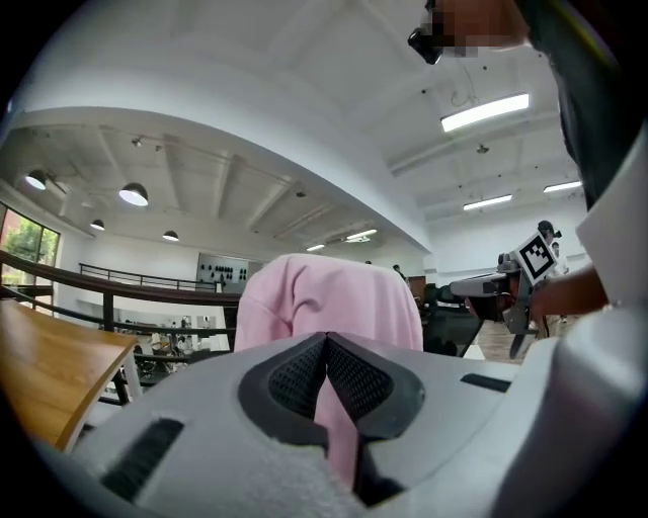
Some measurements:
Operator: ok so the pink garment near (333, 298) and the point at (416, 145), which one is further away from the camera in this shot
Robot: The point at (416, 145)
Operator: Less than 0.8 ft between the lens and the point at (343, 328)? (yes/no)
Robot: Yes
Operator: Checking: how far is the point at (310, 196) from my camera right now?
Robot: 14.7 ft
